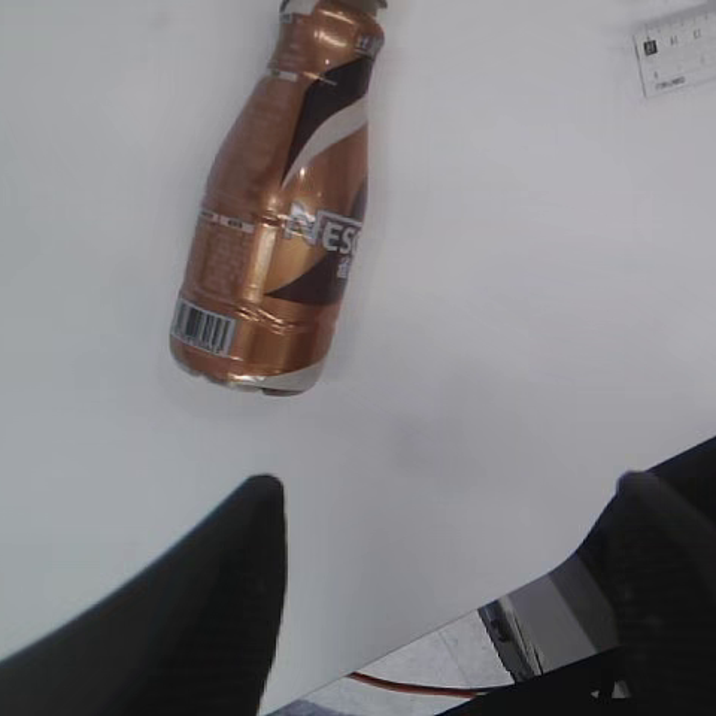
In the eye-in-hand camera, the up/down gap between the gripper's aim and the ruler is 73 millimeters up.
The distance from the camera to the ruler is 302 millimeters.
The horizontal offset in the image from the tool tip to the ruler is 99 millimeters to the right.
